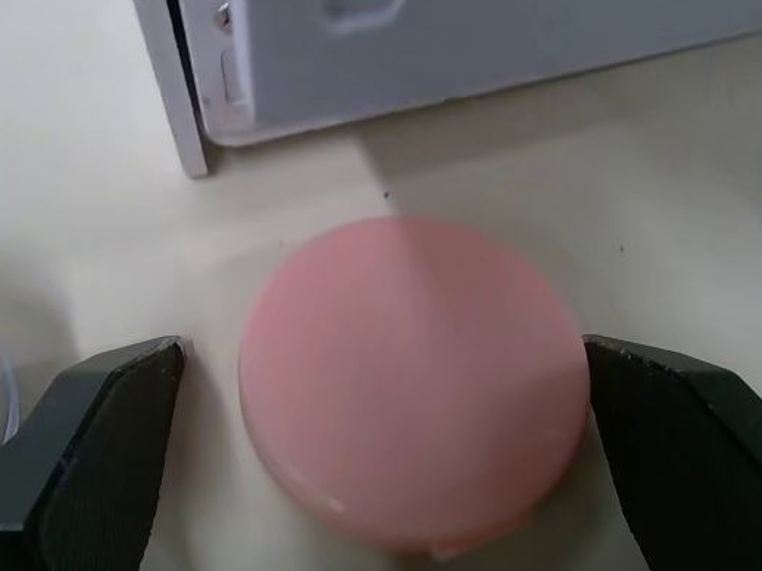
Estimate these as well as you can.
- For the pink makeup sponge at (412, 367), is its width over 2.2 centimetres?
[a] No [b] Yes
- b
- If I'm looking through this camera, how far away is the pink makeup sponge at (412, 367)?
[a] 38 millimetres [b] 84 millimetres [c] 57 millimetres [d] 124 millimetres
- b
